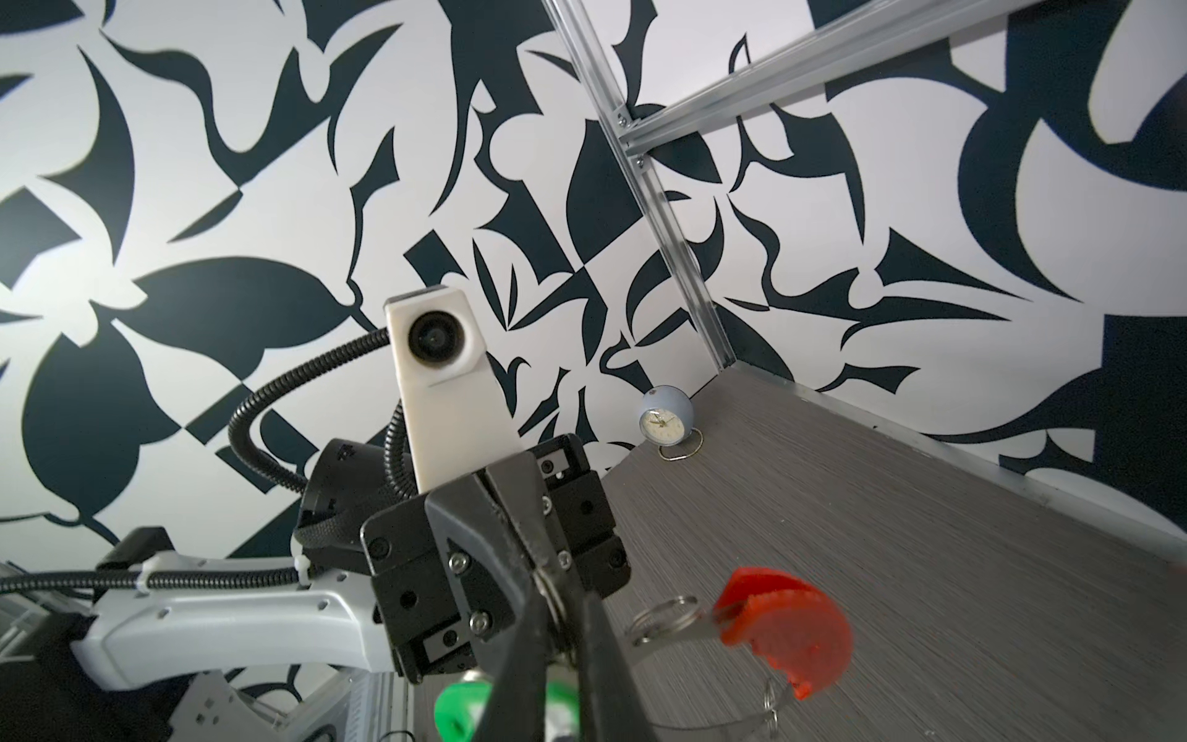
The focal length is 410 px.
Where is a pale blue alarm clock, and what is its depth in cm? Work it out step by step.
Pixel: (665, 410)
Edge pixels: (641, 432), (693, 414)
Size in pixels = sqrt((693 - 641)^2 + (432 - 414)^2) = 55 px
Actual size: about 8.5 cm
Depth = focal length * actual size / size in pixels = 410 * 8.5 / 55 = 63.4 cm
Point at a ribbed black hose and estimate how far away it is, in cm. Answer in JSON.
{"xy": [261, 578], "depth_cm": 26.8}
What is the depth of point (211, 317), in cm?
54.1
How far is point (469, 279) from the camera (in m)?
0.636
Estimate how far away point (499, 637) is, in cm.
14.2
